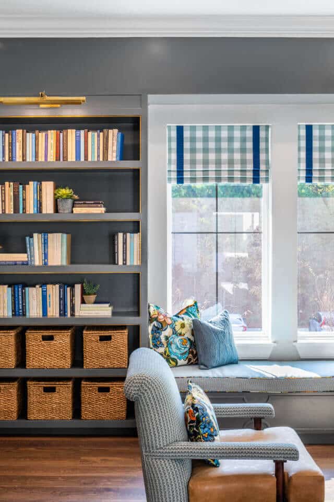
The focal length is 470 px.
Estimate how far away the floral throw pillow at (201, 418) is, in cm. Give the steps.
Opposite edges: (194, 383), (210, 465)
Real span ≈ 38.0 cm
Apparent span = √((210 - 194)² + (465 - 383)²) = 84 px
Depth = focal length × real span / apparent span = 470 × 38.0 / 84 = 212.6 cm
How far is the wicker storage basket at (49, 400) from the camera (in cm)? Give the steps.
Opposite edges: (26, 400), (73, 400)
Real span ≈ 34.0 cm
Apparent span = 73 - 26 = 47 px
Depth = focal length × real span / apparent span = 470 × 34.0 / 47 = 340.0 cm
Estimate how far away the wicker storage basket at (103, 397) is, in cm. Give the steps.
Opposite edges: (80, 400), (126, 400)
Real span ≈ 33.9 cm
Apparent span = 126 - 80 = 46 px
Depth = focal length × real span / apparent span = 470 × 33.9 / 46 = 346.4 cm
